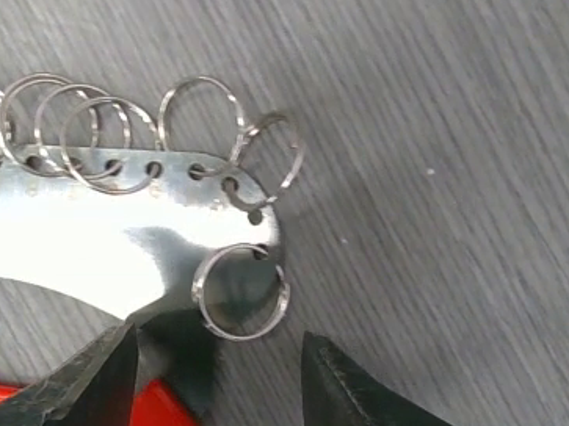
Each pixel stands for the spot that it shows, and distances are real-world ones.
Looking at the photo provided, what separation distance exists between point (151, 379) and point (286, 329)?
0.037m

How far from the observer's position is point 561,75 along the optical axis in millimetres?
151

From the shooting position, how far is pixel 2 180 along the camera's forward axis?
149mm

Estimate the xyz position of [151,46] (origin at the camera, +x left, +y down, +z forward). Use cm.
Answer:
(3.2, -4.0, 14.9)

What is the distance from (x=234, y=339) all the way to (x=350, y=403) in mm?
60

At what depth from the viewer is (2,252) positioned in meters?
0.150

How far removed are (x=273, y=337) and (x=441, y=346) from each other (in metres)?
0.041

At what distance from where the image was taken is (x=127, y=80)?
0.490 feet

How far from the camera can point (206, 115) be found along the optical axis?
0.491 ft

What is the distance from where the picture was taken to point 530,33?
0.493 ft

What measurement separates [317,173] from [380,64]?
1.14 inches

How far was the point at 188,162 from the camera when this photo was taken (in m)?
0.150

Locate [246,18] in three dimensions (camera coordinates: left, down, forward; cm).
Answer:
(0.9, -4.6, 14.9)

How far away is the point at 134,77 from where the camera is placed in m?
0.149

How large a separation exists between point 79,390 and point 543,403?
11.4cm

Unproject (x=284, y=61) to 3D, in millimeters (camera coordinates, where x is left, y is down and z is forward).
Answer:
(0, -35, 150)

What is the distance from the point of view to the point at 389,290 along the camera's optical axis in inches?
5.96

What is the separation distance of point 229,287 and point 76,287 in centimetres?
3.9
